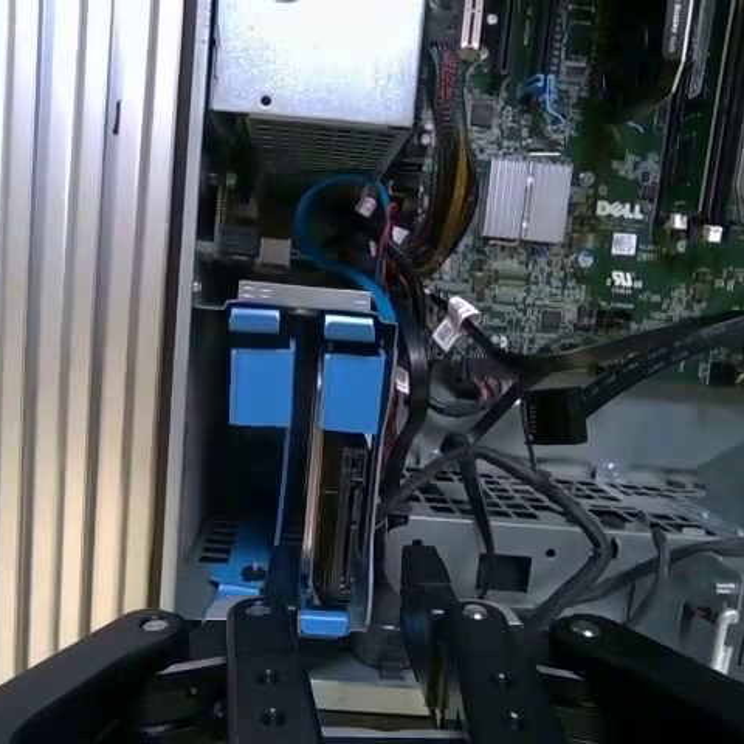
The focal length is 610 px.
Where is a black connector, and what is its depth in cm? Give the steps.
Location: (554, 409)
Edges: (526, 418), (585, 415)
Size in pixels = sqrt((585 - 526)**2 + (418 - 415)**2) = 59 px
True size ~ 1.4 cm
Distance from the camera = focal length * true size / size in pixels = 610 * 1.4 / 59 = 14.5 cm
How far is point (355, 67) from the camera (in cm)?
18.4
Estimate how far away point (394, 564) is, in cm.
27.1
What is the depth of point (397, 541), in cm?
27.1
